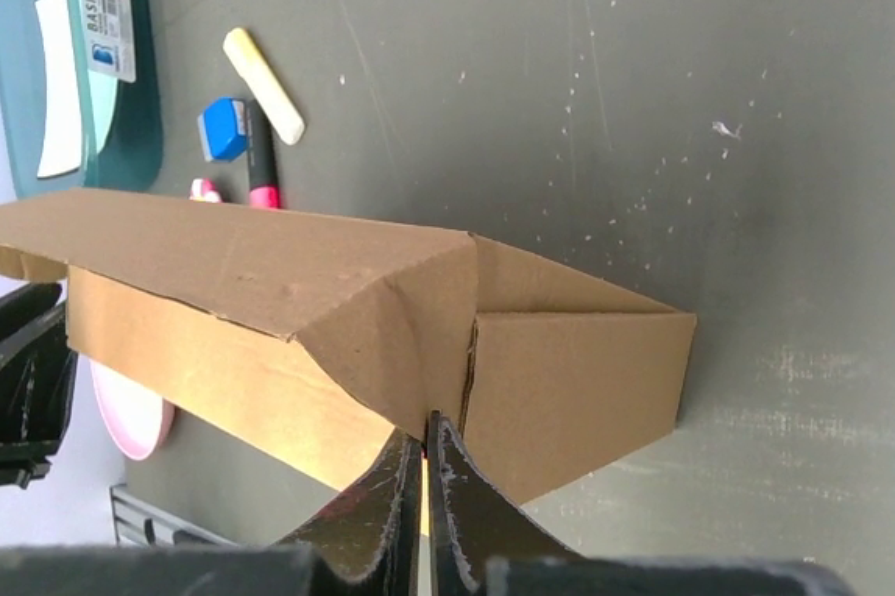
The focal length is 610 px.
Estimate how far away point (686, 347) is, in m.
0.288
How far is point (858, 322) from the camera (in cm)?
24.8
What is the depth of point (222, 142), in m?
0.515
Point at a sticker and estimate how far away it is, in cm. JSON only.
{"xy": [116, 52], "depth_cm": 57.8}
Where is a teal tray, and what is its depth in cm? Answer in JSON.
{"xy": [119, 113], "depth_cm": 59.0}
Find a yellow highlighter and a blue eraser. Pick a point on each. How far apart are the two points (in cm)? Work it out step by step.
Yellow highlighter: pixel (244, 52), depth ≈ 48.7 cm
Blue eraser: pixel (222, 120), depth ≈ 51.3 cm
Gap in the image plane ≈ 5.3 cm
Depth gap = 51.3 - 48.7 = 2.6 cm
Straight-line distance = sqrt(gap in the image plane^2 + depth gap^2) = sqrt(5.3^2 + 2.6^2) = 5.9 cm
